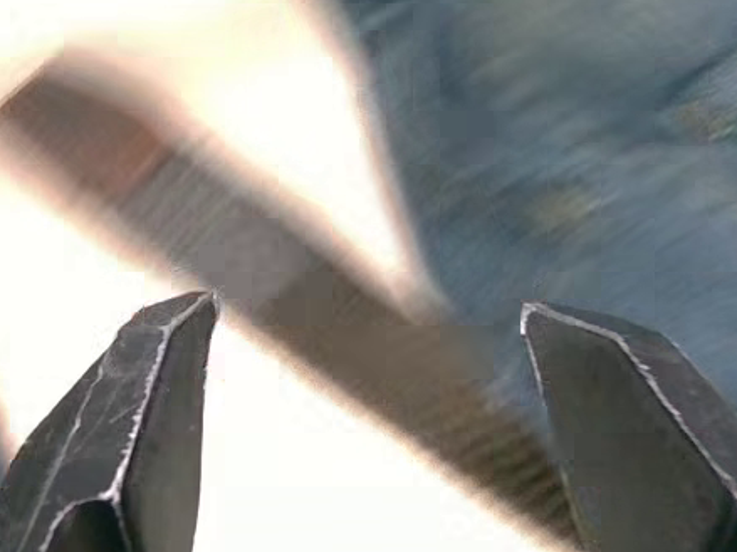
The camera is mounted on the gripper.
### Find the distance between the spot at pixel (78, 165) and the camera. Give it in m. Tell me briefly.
The camera is separated from the spot at pixel (78, 165) by 0.145 meters.

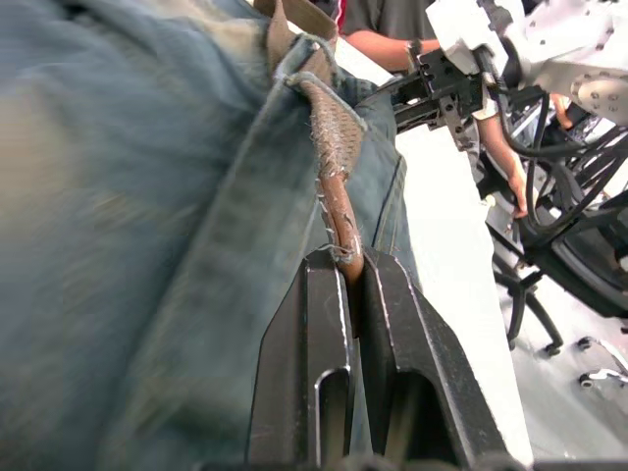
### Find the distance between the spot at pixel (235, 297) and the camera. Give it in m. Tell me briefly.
The camera is separated from the spot at pixel (235, 297) by 0.142 meters.

